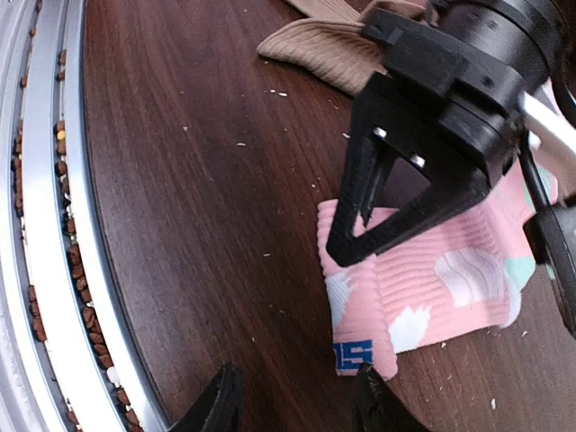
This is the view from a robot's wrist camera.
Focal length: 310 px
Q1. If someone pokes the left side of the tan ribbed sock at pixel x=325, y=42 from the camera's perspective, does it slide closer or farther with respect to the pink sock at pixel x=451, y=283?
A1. closer

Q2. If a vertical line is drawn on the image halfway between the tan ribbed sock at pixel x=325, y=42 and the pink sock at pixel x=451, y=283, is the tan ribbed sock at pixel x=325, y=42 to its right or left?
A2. left

